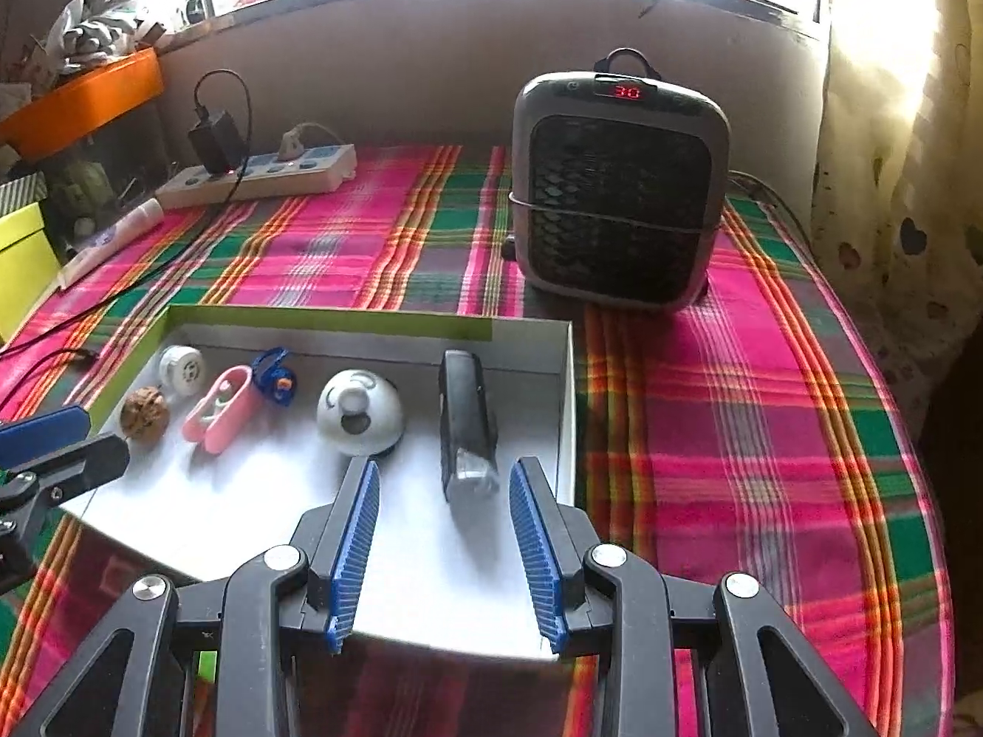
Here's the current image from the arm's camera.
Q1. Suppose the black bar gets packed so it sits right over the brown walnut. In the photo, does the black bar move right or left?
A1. Left

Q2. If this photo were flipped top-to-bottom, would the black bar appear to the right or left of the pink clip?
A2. Right

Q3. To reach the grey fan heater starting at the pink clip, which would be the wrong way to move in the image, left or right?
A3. Left

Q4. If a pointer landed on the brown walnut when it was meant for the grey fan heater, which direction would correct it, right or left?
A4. Right

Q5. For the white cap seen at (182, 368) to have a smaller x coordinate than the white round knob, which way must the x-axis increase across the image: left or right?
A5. Right

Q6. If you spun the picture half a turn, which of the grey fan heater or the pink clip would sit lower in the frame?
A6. The grey fan heater

